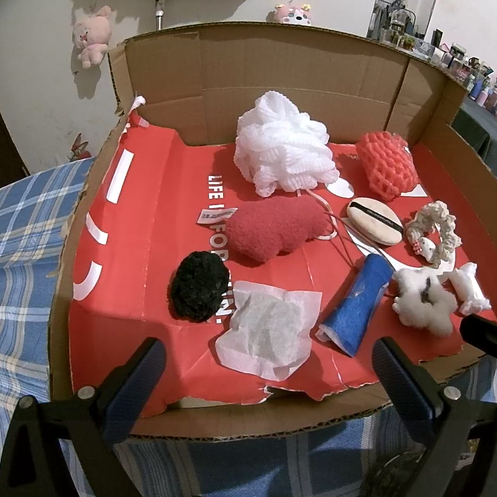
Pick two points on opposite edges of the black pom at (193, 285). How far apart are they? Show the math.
True span ≈ 3.4 cm
Opposite edges: (172, 276), (224, 298)
Apparent span = √((224 - 172)² + (298 - 276)²) = 56 px
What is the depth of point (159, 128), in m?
0.214
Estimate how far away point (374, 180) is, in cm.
21.4
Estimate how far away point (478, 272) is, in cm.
19.9
